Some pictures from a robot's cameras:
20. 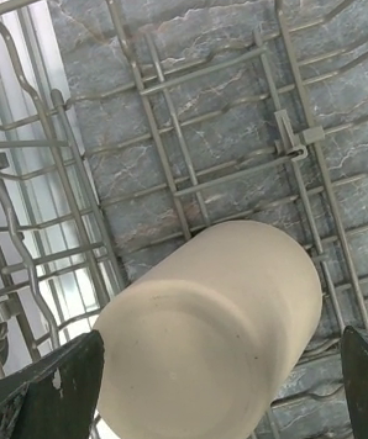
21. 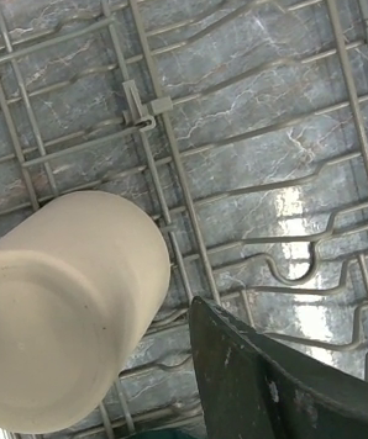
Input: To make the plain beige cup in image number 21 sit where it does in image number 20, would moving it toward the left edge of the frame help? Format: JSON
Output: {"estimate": "no"}
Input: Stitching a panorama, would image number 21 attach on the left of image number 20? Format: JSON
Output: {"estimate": "no"}
